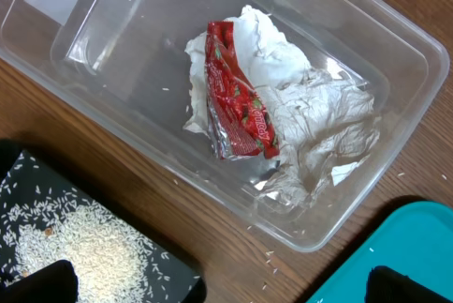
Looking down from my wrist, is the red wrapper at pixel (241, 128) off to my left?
No

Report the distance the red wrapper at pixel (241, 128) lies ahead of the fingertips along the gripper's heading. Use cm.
19.9 centimetres

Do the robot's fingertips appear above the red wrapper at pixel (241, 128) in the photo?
No

